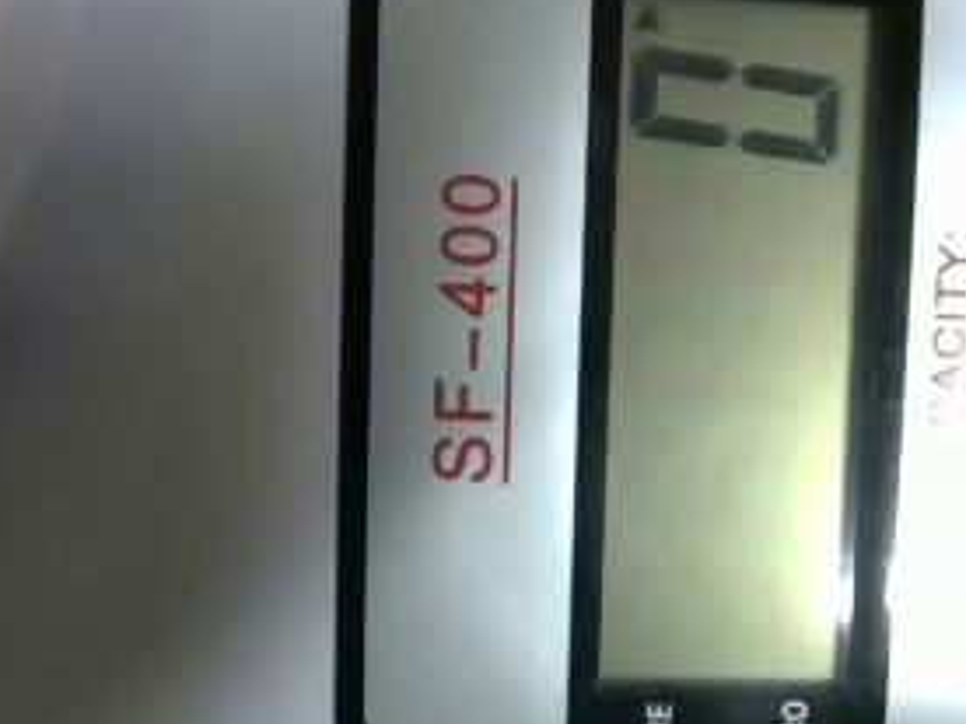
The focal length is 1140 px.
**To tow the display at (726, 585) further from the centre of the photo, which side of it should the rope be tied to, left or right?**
Right.

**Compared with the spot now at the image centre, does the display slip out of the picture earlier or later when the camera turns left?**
Earlier.

